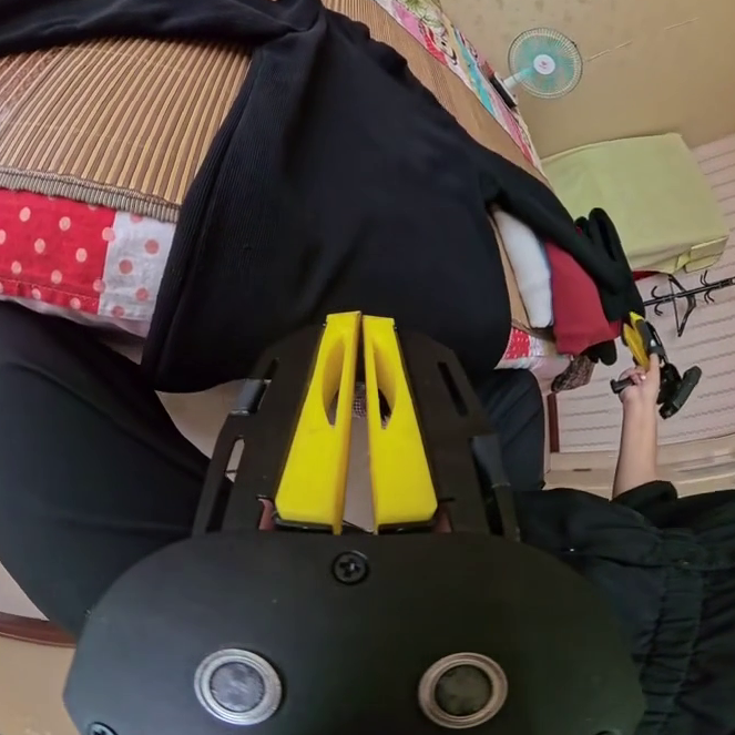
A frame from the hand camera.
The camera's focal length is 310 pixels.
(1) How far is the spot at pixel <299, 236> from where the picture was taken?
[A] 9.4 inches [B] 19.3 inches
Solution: [A]
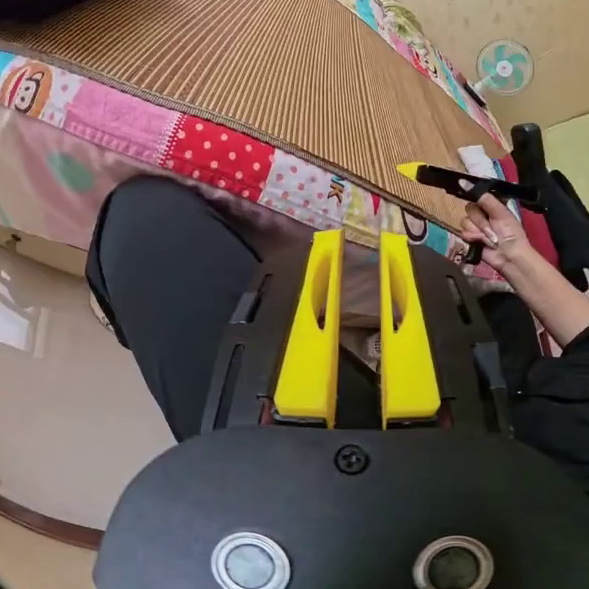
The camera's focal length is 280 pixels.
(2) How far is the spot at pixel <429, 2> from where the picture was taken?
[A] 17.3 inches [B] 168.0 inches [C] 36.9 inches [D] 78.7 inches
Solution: [C]
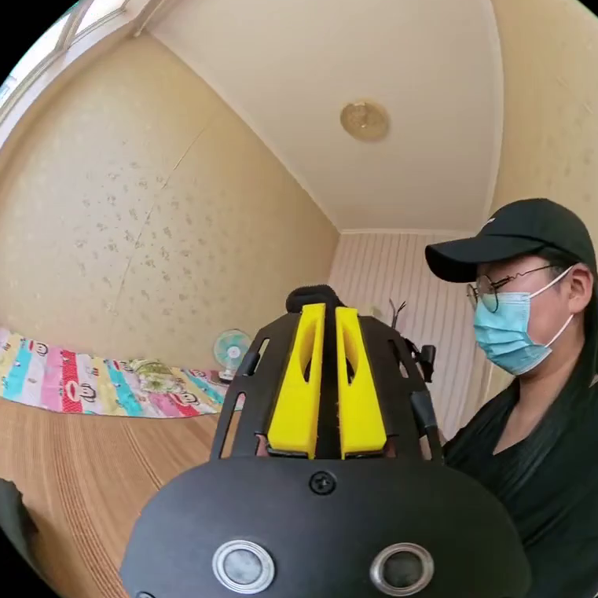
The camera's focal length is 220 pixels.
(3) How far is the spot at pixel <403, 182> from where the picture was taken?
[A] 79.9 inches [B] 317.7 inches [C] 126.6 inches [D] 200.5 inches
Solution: [A]
